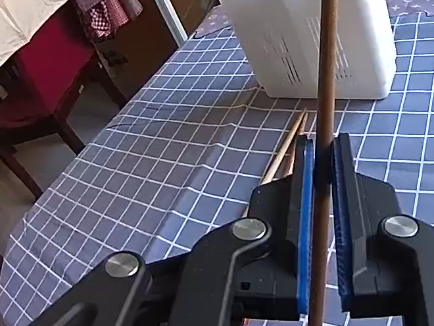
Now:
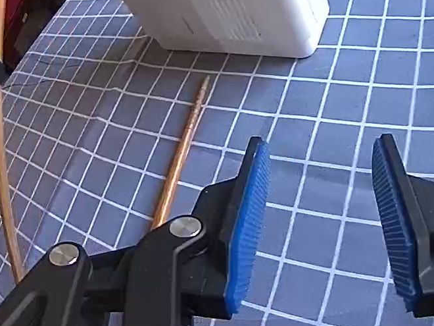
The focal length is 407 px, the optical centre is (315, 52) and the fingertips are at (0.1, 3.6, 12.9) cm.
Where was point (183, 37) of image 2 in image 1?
[290, 86]
